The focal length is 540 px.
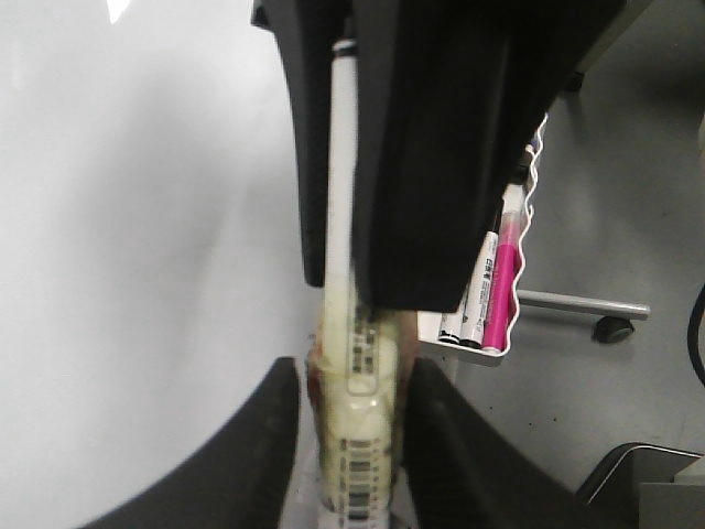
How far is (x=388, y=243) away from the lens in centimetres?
9.9

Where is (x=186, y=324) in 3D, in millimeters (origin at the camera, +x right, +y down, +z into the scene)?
(-81, 40, 267)

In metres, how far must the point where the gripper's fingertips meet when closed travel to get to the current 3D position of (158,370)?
0.169

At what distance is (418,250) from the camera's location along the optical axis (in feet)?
0.324

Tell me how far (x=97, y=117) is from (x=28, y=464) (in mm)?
165

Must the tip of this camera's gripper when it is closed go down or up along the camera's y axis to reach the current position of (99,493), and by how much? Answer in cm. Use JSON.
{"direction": "down", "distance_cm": 7.3}

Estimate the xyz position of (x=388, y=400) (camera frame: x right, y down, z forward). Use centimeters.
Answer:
(0.7, 3.1, 10.8)

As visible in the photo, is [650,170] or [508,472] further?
[650,170]

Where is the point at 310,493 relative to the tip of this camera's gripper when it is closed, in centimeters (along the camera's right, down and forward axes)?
(-1.5, 5.6, 7.9)

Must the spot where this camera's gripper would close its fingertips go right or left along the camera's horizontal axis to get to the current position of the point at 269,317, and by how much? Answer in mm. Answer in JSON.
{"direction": "left", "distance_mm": 40}

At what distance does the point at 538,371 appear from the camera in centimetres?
107.7

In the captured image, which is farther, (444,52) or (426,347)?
(426,347)

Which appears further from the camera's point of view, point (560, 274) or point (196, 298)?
point (560, 274)

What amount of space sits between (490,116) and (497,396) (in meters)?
1.060

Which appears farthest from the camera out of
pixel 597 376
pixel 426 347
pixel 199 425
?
pixel 597 376

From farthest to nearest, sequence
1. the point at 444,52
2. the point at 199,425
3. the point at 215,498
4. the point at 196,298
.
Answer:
the point at 196,298 → the point at 199,425 → the point at 444,52 → the point at 215,498

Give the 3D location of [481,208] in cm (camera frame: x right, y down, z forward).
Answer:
(2.3, -0.6, 9.7)

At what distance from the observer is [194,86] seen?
30.8 cm

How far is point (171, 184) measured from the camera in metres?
0.286

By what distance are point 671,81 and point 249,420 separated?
5.147 ft

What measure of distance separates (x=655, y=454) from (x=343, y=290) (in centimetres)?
95.1

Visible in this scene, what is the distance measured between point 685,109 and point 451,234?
58.49 inches

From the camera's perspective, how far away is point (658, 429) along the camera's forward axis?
1.001m

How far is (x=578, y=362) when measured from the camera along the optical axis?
107.3 centimetres

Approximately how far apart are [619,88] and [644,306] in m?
0.625

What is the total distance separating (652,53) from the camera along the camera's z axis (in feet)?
4.650

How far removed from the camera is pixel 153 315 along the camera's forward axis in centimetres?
26.5
